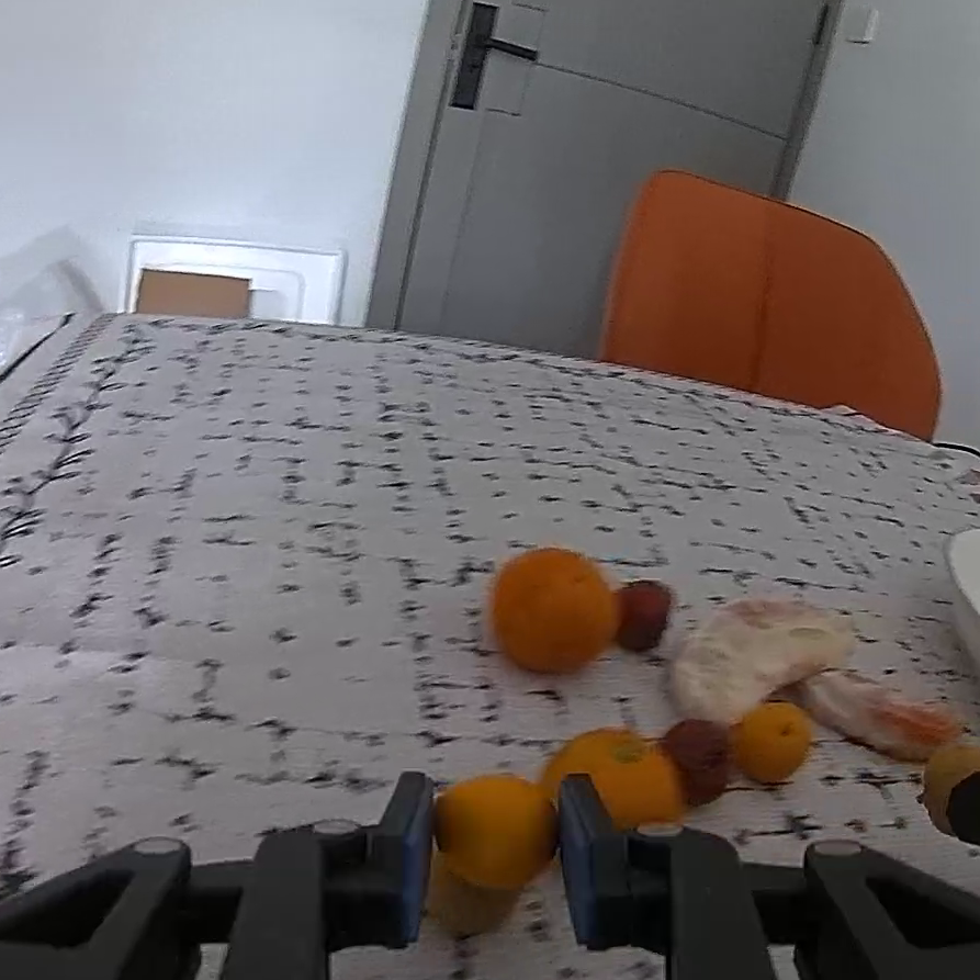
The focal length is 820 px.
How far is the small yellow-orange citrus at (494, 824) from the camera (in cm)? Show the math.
Actual size ~ 2.0 cm
Edge pixels: (494, 775), (494, 892)
Size in pixels = 892 - 775 = 117 px
Depth = focal length * actual size / size in pixels = 820 * 2.0 / 117 = 14.0 cm
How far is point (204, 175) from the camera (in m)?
1.434
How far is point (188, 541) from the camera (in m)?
0.283
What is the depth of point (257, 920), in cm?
7.7
